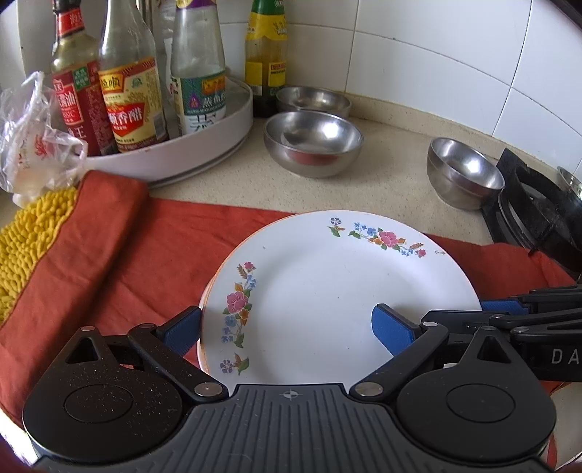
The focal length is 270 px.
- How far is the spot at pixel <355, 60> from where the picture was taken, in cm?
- About 38.8cm.
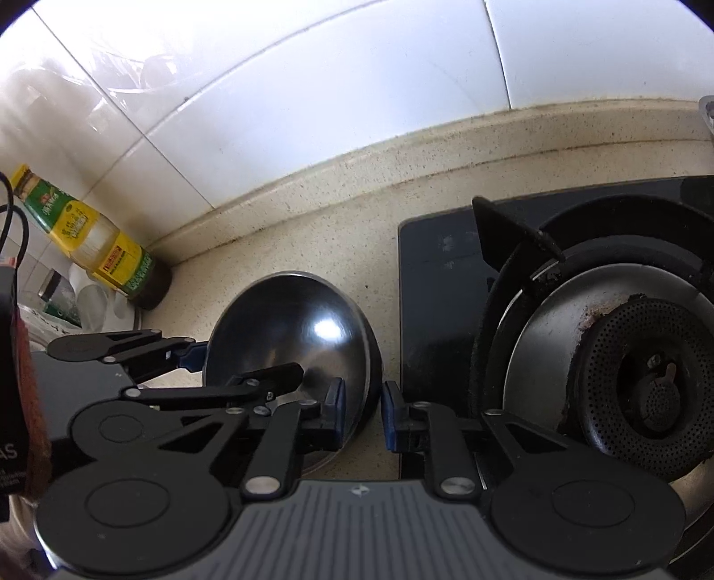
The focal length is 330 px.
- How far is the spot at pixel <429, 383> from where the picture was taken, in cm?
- About 19.4cm.
